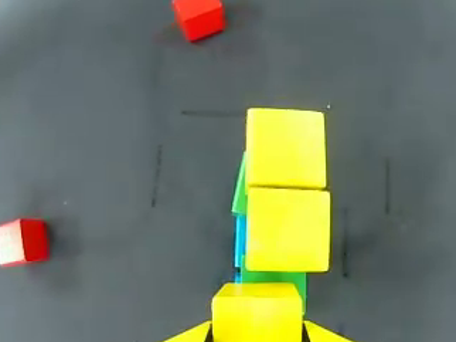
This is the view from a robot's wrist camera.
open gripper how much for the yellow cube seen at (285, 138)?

Approx. 3.0 cm

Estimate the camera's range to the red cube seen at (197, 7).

Approx. 17.6 cm

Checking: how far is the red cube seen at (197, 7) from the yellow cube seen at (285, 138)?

Approx. 15.1 cm

